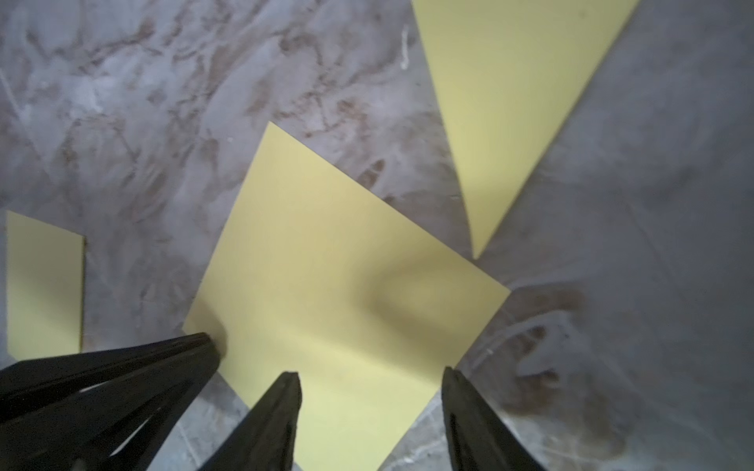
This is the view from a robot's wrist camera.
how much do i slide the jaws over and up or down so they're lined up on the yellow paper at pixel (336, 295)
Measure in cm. 1.9 cm to the left; 0.0 cm up
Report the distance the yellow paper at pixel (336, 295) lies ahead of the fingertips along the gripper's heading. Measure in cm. 4.7 cm
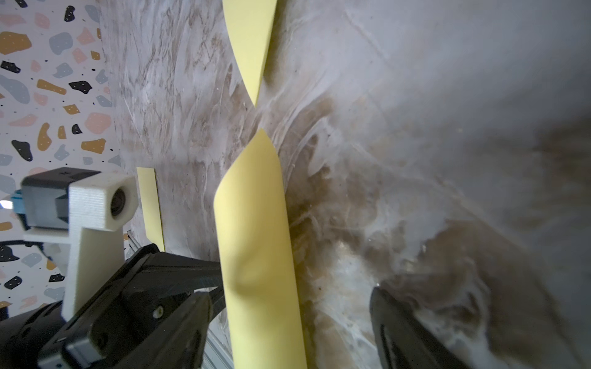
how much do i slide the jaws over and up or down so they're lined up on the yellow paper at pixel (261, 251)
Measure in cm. 1.5 cm to the left; 1.5 cm up
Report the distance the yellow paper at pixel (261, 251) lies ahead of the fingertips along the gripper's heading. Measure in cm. 1.4 cm
